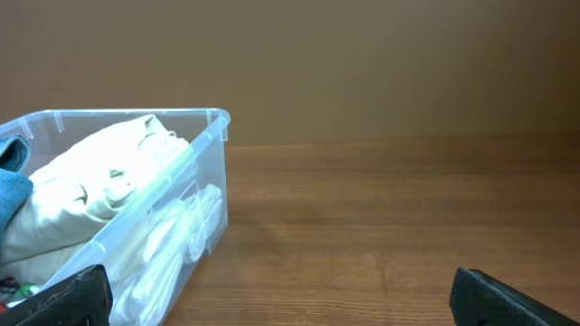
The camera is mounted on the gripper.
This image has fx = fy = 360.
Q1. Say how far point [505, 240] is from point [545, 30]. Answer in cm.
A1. 35.5 centimeters.

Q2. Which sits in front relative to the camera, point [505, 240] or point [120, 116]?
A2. Point [505, 240].

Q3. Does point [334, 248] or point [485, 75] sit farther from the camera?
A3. Point [485, 75].

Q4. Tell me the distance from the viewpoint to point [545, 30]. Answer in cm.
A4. 52.3 centimeters.

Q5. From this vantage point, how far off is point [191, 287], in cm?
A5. 34.9 centimeters.

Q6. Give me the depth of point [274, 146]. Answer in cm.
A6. 63.6 centimeters.

